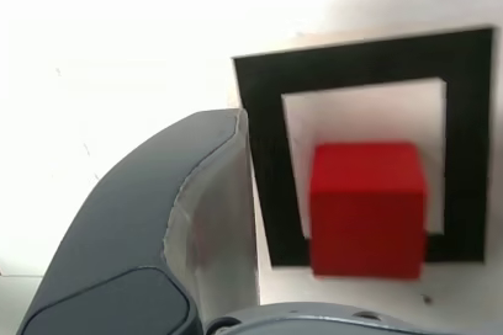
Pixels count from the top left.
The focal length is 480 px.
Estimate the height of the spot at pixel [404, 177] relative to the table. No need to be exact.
3cm.
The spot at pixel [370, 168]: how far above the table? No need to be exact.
2cm.
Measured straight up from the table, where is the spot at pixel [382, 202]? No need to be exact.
4cm.
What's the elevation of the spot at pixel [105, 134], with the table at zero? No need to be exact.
0cm.
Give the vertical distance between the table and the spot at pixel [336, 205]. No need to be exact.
4cm.
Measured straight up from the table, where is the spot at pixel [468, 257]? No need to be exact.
0cm.
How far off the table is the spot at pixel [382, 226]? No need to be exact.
4cm.
